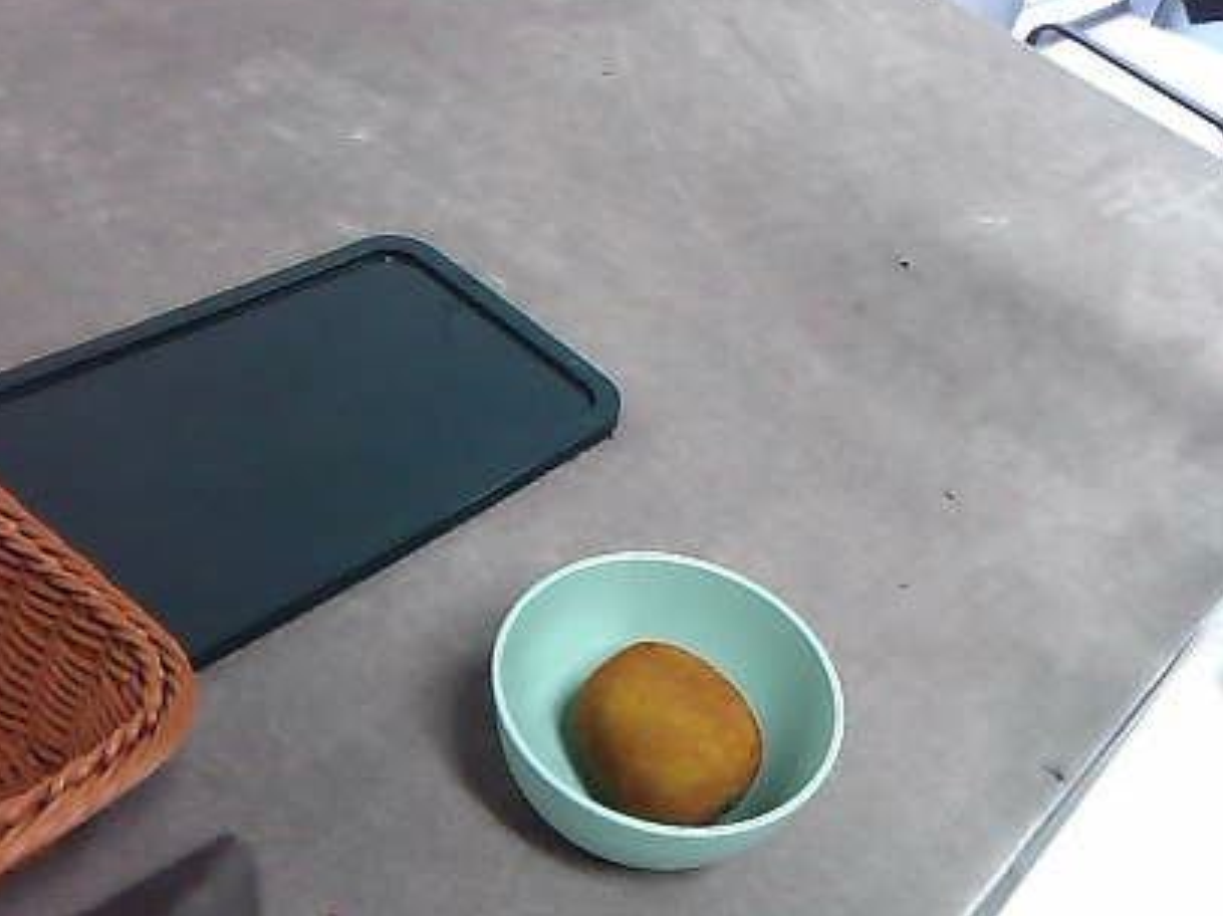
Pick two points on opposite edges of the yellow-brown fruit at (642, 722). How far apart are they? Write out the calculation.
Actual size: about 6.9 cm
Edge pixels: (587, 678), (740, 800)
Apparent size = sqrt((740 - 587)^2 + (800 - 678)^2) = 196 px
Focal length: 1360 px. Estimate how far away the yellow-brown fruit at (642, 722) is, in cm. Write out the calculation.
Distance from the camera = focal length * actual size / apparent size = 1360 * 6.9 / 196 = 47.9 cm
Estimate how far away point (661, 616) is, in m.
0.513
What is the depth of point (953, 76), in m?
1.007
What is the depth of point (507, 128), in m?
0.789
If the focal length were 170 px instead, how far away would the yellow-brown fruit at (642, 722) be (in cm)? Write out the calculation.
Distance from the camera = focal length * actual size / apparent size = 170 * 6.9 / 196 = 6.0 cm
